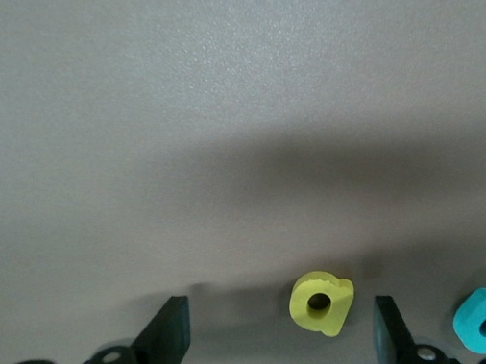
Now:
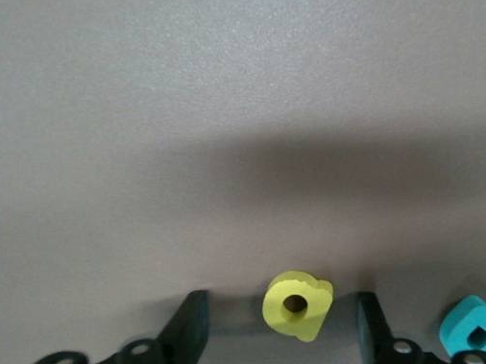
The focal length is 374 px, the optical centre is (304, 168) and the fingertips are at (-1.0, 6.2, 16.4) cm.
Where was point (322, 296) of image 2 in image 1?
[344, 293]
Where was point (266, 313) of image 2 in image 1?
[293, 311]
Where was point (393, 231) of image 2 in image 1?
[404, 229]
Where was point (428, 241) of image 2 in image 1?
[438, 237]
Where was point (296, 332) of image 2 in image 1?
[321, 328]
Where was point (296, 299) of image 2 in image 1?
[320, 297]
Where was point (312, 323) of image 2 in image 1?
[336, 319]
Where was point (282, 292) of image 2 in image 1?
[307, 291]
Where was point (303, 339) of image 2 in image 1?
[327, 334]
